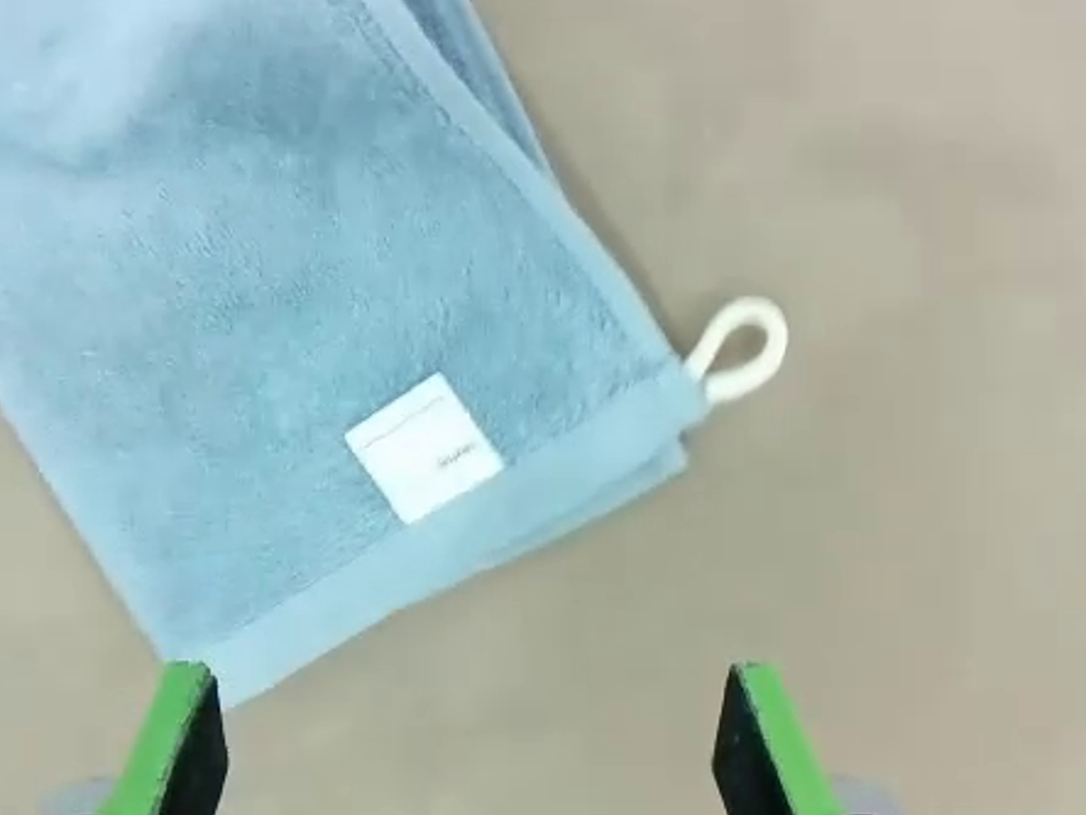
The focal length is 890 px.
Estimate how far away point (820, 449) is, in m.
0.25
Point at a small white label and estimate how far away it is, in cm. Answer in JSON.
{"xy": [424, 449], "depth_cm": 24.5}
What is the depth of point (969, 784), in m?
0.28
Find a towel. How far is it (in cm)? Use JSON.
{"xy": [292, 316], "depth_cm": 23.4}
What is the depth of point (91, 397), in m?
0.24
